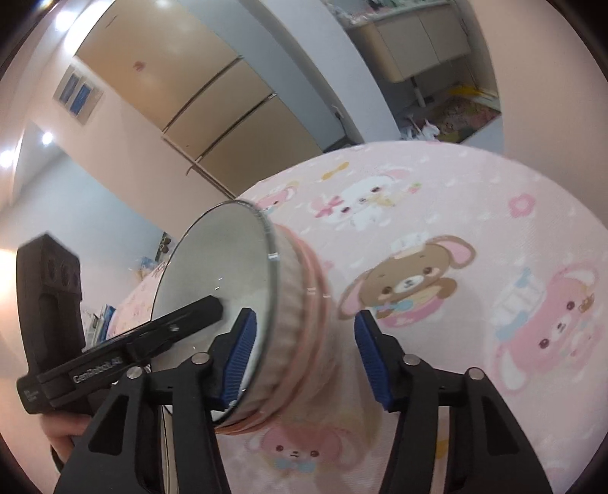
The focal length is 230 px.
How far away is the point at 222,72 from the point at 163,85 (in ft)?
0.939

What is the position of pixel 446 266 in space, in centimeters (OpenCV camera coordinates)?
(9.1, 0.8, 12.8)

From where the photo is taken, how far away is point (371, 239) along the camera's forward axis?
0.175 m

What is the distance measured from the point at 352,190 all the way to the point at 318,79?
1.235m

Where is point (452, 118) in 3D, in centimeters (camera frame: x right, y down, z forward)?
(101.5, -91.9, 114.3)

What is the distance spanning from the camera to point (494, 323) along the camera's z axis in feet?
0.301

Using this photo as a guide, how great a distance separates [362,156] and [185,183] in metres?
1.671

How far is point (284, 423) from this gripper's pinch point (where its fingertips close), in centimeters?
8.2

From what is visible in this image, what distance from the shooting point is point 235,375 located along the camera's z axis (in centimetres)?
7.6

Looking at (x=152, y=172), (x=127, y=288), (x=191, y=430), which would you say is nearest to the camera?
(x=191, y=430)

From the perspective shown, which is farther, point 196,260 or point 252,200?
point 252,200

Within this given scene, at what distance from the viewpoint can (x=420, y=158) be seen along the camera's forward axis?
18.6 cm

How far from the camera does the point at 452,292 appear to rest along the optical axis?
0.385 feet

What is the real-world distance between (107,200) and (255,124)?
3011mm

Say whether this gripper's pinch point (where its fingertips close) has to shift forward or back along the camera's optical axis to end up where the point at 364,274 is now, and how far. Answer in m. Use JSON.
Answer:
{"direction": "forward", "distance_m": 0.033}

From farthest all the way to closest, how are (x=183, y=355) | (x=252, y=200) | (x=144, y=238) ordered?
(x=144, y=238)
(x=252, y=200)
(x=183, y=355)

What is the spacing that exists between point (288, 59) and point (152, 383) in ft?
5.584

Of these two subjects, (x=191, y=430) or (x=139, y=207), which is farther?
(x=139, y=207)

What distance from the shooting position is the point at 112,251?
2.329 metres

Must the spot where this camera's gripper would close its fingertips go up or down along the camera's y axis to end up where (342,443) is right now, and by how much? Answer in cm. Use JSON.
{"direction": "down", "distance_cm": 7.6}

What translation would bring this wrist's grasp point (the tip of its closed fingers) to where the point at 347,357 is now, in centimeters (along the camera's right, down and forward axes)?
(2.7, 2.9, 0.6)

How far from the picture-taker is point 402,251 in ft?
0.501

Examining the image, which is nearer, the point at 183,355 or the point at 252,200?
the point at 183,355

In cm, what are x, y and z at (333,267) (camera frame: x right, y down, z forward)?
(2.4, 1.1, 18.2)

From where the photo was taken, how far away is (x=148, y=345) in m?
0.098

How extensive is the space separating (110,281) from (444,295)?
3.199m

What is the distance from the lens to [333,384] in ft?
0.426
